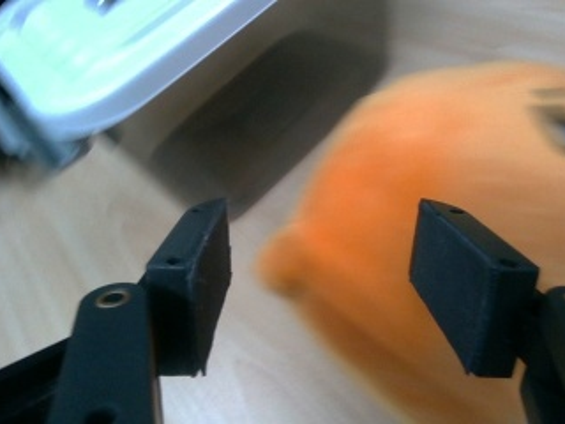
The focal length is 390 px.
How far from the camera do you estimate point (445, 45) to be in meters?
0.296

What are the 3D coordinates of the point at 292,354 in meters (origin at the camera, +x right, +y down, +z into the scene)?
(0.005, 0.076, 0.206)

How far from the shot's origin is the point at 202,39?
0.158 meters

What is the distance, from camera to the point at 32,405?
0.208 feet

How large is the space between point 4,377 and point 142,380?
29 mm

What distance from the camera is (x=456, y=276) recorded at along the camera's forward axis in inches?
3.27

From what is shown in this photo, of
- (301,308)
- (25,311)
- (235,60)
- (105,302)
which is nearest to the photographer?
(105,302)

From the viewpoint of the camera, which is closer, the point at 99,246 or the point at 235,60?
the point at 99,246

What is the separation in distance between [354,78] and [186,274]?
0.273 metres

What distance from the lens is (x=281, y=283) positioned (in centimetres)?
22.8

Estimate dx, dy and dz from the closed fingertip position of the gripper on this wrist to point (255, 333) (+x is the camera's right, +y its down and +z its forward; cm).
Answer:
(-2.5, 6.2, 10.6)

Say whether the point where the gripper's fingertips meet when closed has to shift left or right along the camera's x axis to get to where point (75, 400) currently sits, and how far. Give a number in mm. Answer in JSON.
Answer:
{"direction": "left", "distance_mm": 36}

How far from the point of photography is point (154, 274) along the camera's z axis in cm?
7.2

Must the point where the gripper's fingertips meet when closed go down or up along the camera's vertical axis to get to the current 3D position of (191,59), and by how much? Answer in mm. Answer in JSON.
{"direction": "up", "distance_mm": 70}

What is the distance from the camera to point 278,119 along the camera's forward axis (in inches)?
12.04

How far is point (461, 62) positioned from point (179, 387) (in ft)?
0.952

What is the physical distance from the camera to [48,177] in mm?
357

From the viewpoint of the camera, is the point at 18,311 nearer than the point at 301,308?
No

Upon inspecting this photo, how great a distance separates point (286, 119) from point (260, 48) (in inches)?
4.22

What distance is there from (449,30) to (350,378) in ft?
0.894

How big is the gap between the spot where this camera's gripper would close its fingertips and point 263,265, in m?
0.131

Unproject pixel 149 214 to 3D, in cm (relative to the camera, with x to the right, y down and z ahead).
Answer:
(-10.1, 0.2, 29.2)

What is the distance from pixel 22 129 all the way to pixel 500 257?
0.389 m

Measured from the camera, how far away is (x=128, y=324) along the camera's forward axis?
0.205 ft

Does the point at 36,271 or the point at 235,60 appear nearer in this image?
the point at 36,271

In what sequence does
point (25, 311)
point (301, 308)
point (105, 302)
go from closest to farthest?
point (105, 302), point (301, 308), point (25, 311)

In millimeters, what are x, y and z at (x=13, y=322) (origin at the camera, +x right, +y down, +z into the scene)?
(-194, 79, 274)
